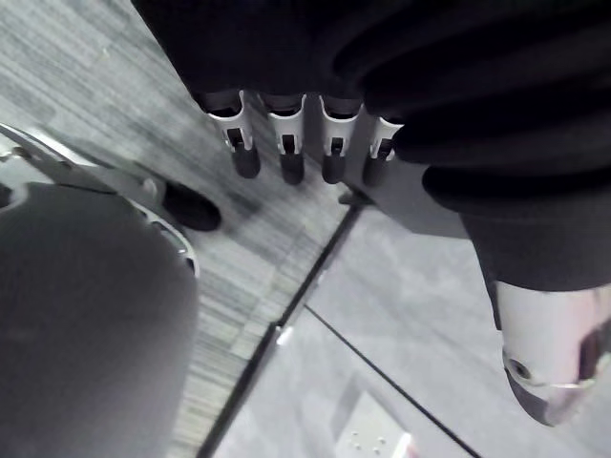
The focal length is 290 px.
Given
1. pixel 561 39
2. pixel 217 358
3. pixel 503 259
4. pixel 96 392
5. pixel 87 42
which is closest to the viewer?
pixel 561 39

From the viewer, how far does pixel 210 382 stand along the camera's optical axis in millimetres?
666

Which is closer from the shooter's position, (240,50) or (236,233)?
(240,50)

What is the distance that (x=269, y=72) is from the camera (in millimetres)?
75

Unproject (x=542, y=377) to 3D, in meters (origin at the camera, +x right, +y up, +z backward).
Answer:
(0.072, -0.045, -0.092)

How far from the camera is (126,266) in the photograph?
0.152m

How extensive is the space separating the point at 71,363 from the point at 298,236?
59.8 cm

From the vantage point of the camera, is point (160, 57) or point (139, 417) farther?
point (160, 57)

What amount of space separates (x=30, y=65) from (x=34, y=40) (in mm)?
40

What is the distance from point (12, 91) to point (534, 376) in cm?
71.8

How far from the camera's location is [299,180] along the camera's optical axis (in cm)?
18.7

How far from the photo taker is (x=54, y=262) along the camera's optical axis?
120 millimetres

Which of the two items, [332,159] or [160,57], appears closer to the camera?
[332,159]

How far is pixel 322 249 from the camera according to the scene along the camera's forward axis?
72.5 cm

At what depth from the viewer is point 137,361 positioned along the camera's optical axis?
12.9 cm

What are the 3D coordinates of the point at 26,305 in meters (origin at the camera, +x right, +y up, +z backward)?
(-0.101, -0.024, -0.100)

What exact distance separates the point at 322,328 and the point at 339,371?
0.100 m

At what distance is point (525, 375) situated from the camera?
0.097 metres

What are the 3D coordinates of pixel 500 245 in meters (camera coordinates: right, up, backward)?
(0.040, -0.002, -0.063)

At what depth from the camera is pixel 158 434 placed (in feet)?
0.458

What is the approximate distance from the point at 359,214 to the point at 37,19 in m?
0.649

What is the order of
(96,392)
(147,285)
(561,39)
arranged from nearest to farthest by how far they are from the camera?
(561,39) → (96,392) → (147,285)

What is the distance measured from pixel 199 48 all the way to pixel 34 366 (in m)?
0.110
